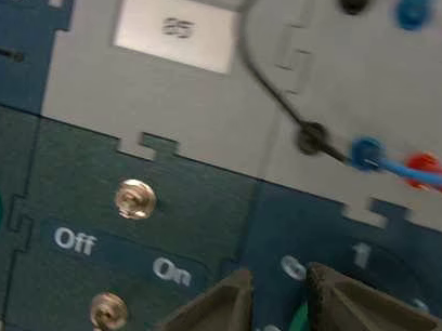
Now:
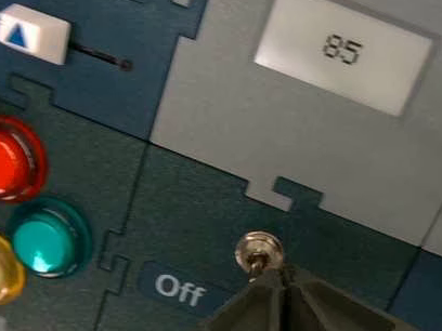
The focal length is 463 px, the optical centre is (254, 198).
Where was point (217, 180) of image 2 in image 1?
[95, 140]
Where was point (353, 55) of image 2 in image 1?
[186, 31]
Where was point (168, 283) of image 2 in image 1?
[65, 236]
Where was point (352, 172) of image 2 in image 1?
[197, 122]
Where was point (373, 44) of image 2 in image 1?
[198, 21]
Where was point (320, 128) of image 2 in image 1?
[168, 89]
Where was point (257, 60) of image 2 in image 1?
[115, 42]
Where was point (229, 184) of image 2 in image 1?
[105, 143]
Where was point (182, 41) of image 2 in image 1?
[58, 34]
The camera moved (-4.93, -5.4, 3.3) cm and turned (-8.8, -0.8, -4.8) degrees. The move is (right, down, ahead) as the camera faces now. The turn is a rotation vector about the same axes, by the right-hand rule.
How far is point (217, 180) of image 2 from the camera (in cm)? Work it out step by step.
In image 1: (95, 140)
Lens distortion: small
With the camera's turn undone = (95, 140) rotated by (8.8, 0.8, 4.8) degrees = (106, 53)
Parallax in y = 53 − 180 = -127 px
Pixels from centre = 53 − 198 = -145 px
Depth = (focal length × move down − pixels from centre × move ahead) ÷ parallax = (463 × (-5.4) − (-145) × 3.3) ÷ (-127) = (-2500.2 − (-478.5)) ÷ (-127) = -2021.7 ÷ (-127) = 15.9 cm
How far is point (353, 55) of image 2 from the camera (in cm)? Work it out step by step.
In image 1: (186, 31)
Lens distortion: small
With the camera's turn undone = (186, 31) rotated by (8.8, 0.8, 4.8) degrees = (206, -60)
Parallax in x = 206 − 353 = -147 px
Pixels from centre = 206 − 254 = -48 px
Depth = (focal length × move right − pixels from centre × move ahead) ÷ parallax = (463 × (-4.93) − (-48) × 3.3) ÷ (-147) = (-2282.59 − (-158.4)) ÷ (-147) = -2124.19 ÷ (-147) = 14.5 cm
